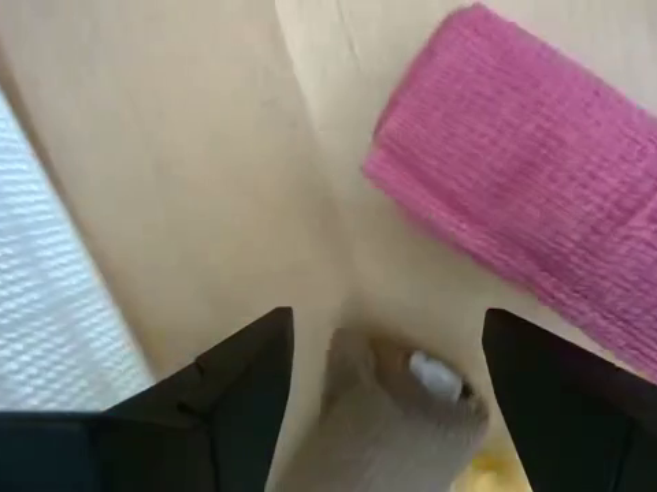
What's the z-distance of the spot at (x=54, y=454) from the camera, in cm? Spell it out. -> Four centimetres.
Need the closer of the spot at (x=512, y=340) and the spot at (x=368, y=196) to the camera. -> The spot at (x=512, y=340).
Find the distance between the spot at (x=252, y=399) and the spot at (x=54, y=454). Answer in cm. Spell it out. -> Four centimetres.
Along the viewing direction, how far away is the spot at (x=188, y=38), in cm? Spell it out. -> Fifteen centimetres.
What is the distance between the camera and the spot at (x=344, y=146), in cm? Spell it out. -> Fifteen centimetres.
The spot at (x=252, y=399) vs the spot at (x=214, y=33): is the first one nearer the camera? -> Yep.
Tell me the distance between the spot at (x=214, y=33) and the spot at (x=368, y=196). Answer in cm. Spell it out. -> Eight centimetres.
